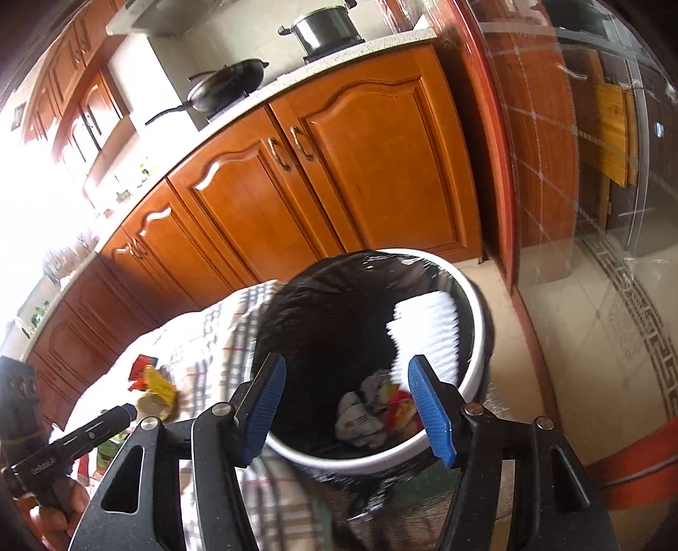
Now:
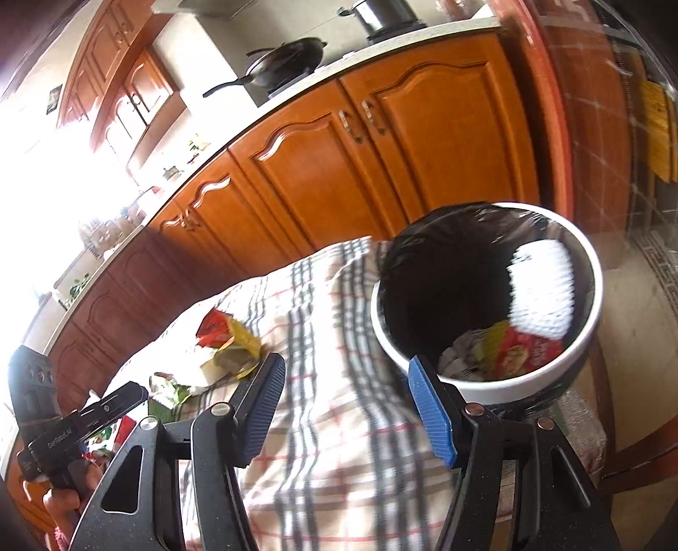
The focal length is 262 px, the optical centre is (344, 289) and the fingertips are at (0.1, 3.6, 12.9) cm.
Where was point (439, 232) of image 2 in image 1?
[325, 283]
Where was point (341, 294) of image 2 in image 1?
[233, 349]
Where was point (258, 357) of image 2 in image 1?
[172, 403]
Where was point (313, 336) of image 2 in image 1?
[211, 388]
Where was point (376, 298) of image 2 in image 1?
[254, 358]
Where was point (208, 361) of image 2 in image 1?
[136, 404]
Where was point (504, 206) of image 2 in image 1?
[393, 252]
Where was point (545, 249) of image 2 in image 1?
[427, 302]
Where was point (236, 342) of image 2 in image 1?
[153, 390]
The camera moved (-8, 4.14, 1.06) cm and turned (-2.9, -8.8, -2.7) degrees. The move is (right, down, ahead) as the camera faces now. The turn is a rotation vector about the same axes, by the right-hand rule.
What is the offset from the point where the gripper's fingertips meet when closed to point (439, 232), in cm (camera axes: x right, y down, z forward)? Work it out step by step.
Match in image 1: (325, 283)
Lens distortion: too large to triangulate
Depth by eye ≈ 25.9 cm
Right of the camera ≈ 10.0 cm
Down from the camera ≈ -6.0 cm
Offset = (right, down, depth) − fingertips = (10.0, -6.0, 25.9) − (0.1, 3.6, 12.9) = (9.9, -9.6, 13.0) cm
Between the fingers? no
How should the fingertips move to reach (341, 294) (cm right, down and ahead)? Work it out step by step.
Match in image 1: (233, 349)
Lens distortion: too large to triangulate
Depth by eye ≈ 26.9 cm
Right of the camera = (x − centre x) × depth / focal length = (341 − 344) × 26.9 / 262 = -0.3 cm
Down from the camera = (y − centre y) × depth / focal length = (294 − 289) × 26.9 / 262 = 0.5 cm
Offset = (right, down, depth) − fingertips = (-0.3, 0.5, 26.9) − (0.1, 3.6, 12.9) = (-0.4, -3.1, 14.0) cm
Between the fingers? no
